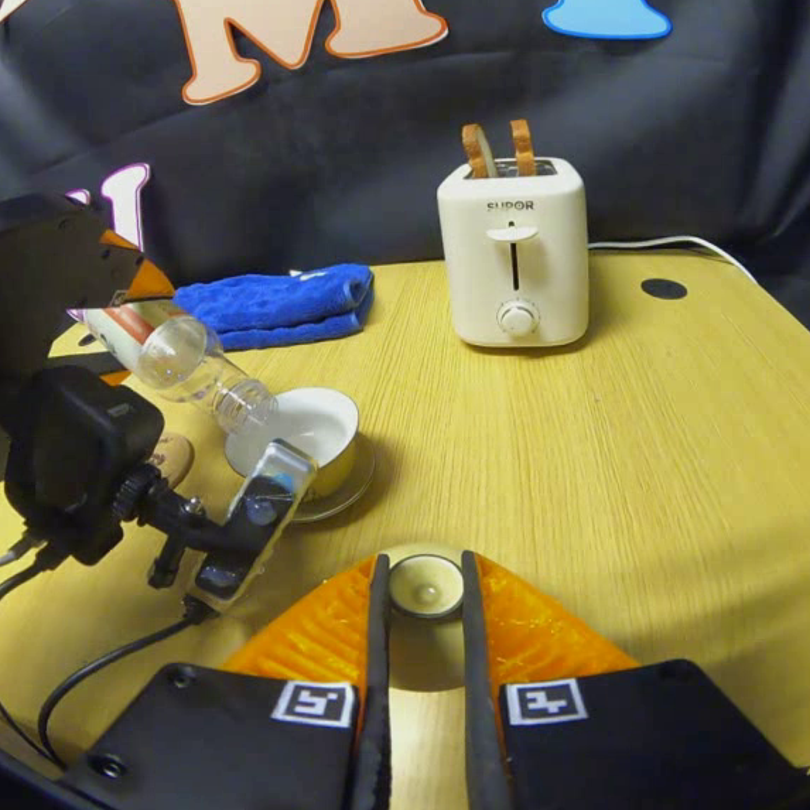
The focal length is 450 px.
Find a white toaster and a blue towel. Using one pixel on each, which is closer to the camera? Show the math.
White toaster: at (512, 218), depth ≈ 33.2 cm
Blue towel: at (266, 310), depth ≈ 50.1 cm
Compare the depths: 33.2 < 50.1
Closer to the camera: white toaster
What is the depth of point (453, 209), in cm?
34.9
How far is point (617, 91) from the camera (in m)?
0.431
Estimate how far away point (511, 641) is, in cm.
9.2
